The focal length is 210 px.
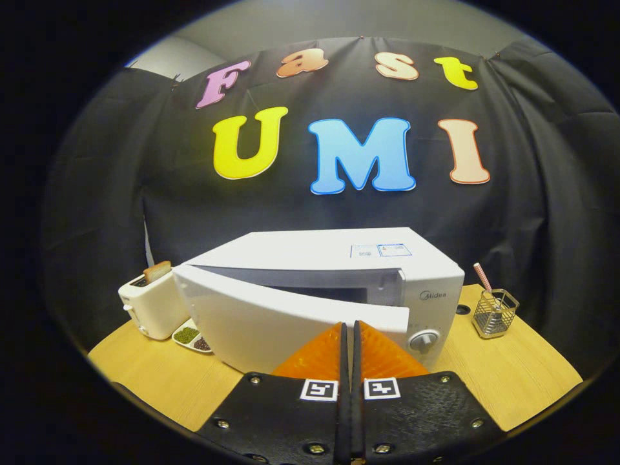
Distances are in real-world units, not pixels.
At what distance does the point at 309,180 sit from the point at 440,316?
57.3 cm

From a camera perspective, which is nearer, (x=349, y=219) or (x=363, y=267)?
(x=363, y=267)

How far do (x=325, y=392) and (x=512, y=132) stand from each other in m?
0.985

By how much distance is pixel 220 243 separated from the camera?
74.2 centimetres

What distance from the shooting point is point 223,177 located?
0.706m

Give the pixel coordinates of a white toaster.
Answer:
(152,303)

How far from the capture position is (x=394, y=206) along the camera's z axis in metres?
0.612

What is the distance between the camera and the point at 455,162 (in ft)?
1.779

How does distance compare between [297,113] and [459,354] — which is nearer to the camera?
[459,354]

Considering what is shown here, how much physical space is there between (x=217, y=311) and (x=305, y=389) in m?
0.189

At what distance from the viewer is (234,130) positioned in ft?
2.224

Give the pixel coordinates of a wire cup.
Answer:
(495, 313)

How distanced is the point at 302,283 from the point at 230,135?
72.0cm

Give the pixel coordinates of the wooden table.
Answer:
[513, 381]

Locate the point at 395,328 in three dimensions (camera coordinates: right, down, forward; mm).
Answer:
(57, 78, 125)

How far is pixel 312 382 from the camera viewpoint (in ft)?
0.213

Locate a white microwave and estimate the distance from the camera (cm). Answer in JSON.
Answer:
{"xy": [345, 258], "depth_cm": 26.2}

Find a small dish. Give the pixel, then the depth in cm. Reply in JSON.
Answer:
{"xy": [190, 337], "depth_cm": 37.6}

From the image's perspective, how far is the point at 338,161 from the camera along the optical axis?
627 mm

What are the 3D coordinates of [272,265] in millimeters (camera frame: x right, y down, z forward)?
(-48, 47, 260)

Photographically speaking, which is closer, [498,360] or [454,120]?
[498,360]

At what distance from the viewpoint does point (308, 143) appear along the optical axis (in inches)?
25.12

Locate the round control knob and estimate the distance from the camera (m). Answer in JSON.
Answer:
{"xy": [424, 340], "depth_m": 0.194}
